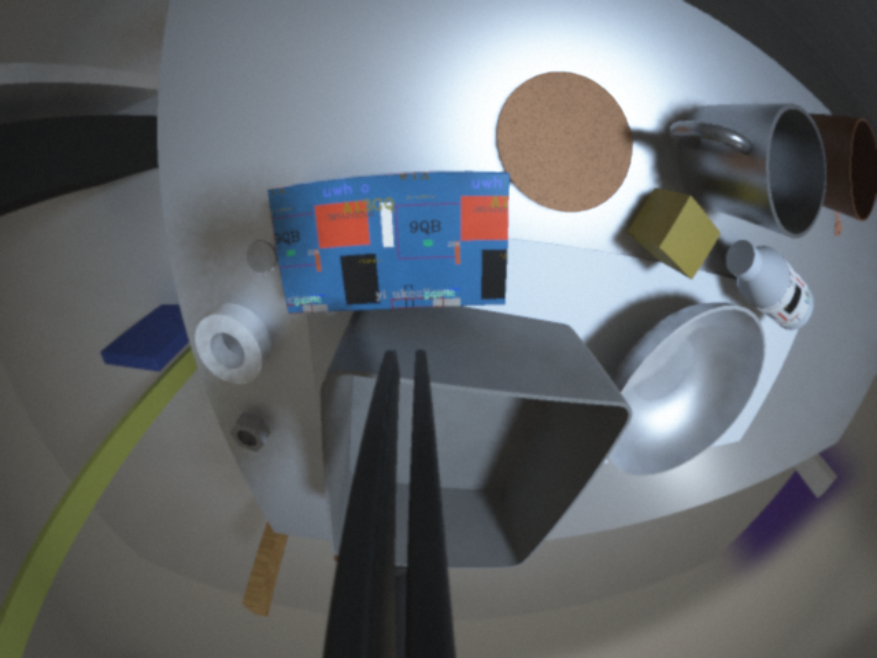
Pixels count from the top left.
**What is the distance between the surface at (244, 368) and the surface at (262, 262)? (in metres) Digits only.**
0.08

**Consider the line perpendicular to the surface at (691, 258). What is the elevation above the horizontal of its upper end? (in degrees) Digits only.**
90

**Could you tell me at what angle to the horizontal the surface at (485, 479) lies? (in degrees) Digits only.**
0

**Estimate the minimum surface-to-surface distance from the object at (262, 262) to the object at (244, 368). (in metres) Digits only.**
0.03

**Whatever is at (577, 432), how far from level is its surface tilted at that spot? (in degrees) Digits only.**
90

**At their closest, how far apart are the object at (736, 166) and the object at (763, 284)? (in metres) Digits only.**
0.02

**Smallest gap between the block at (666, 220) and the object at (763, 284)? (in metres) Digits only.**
0.05

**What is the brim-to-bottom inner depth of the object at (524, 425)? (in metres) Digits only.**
0.09

